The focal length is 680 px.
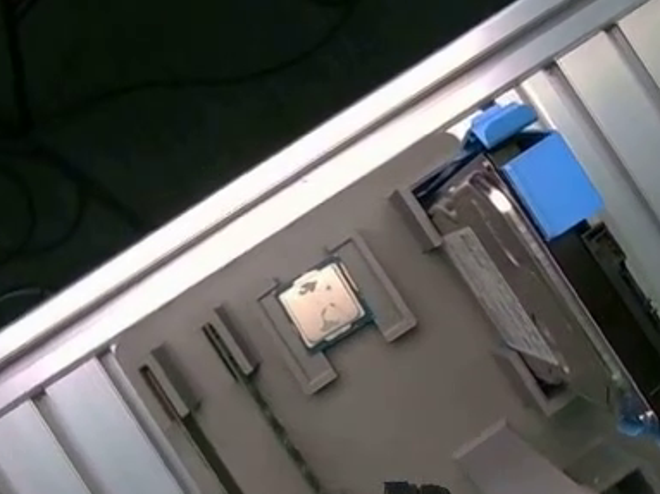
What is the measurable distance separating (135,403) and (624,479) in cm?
24.7

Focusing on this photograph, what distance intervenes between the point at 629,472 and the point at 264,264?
0.650ft

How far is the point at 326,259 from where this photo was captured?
33.5cm

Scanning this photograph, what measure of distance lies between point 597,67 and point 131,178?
0.928 meters

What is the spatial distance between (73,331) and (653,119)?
322 mm

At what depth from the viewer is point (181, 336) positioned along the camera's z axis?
34.5cm

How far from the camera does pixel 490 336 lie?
0.341 meters

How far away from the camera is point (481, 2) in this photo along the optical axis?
1147mm

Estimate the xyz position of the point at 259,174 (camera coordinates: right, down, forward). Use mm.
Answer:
(-36, -37, 353)

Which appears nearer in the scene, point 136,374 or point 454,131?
point 136,374

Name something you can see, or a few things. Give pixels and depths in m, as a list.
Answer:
- disk (574, 288): 0.198 m
- square processor chip (317, 308): 0.331 m
- grey parts holder (402, 393): 0.341 m

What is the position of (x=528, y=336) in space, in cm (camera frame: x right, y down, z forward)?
(7.9, 3.6, 26.7)

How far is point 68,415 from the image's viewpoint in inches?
13.79

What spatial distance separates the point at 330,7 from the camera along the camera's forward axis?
1.151 metres

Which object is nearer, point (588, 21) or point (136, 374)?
point (136, 374)

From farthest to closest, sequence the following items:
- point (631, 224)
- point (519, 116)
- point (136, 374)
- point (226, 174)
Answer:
point (226, 174) > point (631, 224) > point (136, 374) > point (519, 116)

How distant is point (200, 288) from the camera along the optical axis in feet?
1.148

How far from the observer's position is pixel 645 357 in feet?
0.647
